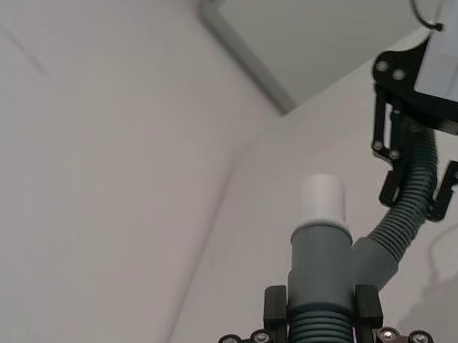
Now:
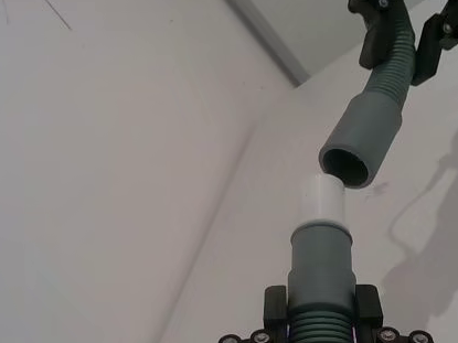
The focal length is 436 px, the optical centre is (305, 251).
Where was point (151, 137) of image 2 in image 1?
[130, 180]
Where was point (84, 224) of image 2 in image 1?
[61, 283]
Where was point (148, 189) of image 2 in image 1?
[128, 236]
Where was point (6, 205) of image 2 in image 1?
out of view
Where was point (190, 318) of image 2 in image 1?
out of view
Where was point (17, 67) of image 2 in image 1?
out of view
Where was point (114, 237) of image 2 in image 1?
[93, 293]
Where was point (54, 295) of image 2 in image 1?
out of view
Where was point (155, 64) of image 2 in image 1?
[131, 103]
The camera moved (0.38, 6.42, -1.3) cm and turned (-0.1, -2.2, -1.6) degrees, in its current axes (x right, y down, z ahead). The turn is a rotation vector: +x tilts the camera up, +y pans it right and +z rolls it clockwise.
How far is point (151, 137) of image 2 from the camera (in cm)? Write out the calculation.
Match in image 1: (130, 180)
Lens distortion: small
With the camera's turn undone = (130, 180) rotated by (0.1, 2.2, 1.6) degrees = (151, 176)
Shift in y = 176 - 137 = 39 px
Pixels from centre = 176 - 251 = -75 px
Depth = (focal length * move down - pixels from centre * move ahead) / shift = (436 * 6.42 - (-75) * (-1.3)) / 39 = (2799.12 - 97.5) / 39 = 2701.62 / 39 = 69.3 cm
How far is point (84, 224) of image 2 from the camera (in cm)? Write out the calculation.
Match in image 1: (61, 283)
Lens distortion: small
With the camera's turn undone = (61, 283) rotated by (0.1, 2.2, 1.6) degrees = (82, 275)
Shift in y = 275 - 224 = 51 px
Pixels from centre = 275 - 251 = 24 px
Depth = (focal length * move down - pixels from centre * move ahead) / shift = (436 * 6.42 - 24 * (-1.3)) / 51 = (2799.12 - (-31.2)) / 51 = 2830.32 / 51 = 55.5 cm
